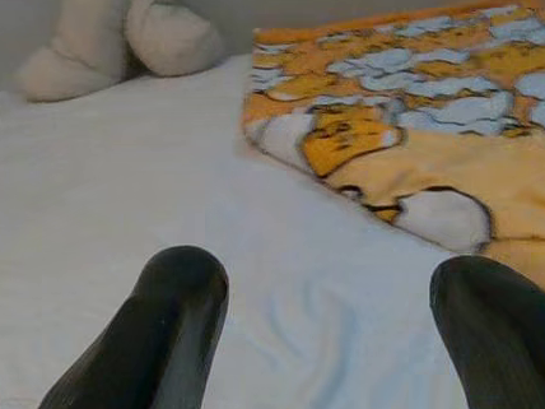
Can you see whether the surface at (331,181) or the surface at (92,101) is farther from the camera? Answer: The surface at (92,101).
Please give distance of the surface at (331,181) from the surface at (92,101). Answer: Around 72.2 cm.
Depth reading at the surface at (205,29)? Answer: Around 112.9 cm.
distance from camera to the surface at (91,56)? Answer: Around 114.0 cm.
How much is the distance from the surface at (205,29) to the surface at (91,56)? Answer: Around 25.6 cm.
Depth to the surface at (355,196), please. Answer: Around 49.6 cm.
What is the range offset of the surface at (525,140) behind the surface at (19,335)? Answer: Around 7.8 cm.
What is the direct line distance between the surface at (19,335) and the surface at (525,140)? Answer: Around 48.6 cm.
